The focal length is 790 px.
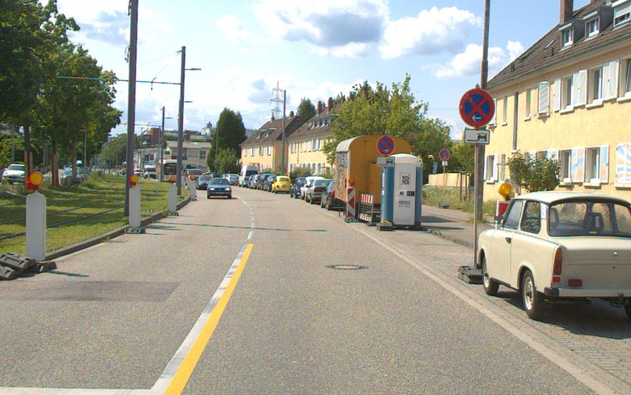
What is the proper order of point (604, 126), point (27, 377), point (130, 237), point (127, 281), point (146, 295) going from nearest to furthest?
point (27, 377), point (146, 295), point (127, 281), point (130, 237), point (604, 126)

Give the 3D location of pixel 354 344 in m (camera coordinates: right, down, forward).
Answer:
(0.37, 1.33, 7.57)

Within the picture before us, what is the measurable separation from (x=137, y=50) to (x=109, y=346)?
21672 mm

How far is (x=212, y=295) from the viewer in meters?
10.7

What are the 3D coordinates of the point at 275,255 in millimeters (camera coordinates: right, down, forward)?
(-819, 1126, 16375)

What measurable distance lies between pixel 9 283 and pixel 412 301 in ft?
19.0

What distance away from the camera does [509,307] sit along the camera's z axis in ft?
32.6

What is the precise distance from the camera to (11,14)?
1258 inches

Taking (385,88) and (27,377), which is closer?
(27,377)

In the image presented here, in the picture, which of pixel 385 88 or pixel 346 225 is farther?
pixel 385 88

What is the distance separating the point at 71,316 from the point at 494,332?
4667mm

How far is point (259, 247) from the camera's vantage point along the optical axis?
18084 mm

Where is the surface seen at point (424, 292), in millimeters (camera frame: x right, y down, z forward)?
(1530, 1277, 11110)

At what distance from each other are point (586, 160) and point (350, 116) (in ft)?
157

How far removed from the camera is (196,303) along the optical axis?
999 cm

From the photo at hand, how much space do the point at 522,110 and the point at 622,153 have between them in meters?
10.9

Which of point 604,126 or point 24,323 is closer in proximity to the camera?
point 24,323

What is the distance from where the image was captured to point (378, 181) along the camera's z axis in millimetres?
29184

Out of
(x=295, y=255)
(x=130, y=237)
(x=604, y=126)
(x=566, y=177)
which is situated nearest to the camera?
(x=295, y=255)

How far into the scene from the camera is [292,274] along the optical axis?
13.2 metres

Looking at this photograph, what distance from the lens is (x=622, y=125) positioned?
90.4 feet

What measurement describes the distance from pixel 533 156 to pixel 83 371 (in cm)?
3222

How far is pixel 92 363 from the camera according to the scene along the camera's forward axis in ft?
21.9
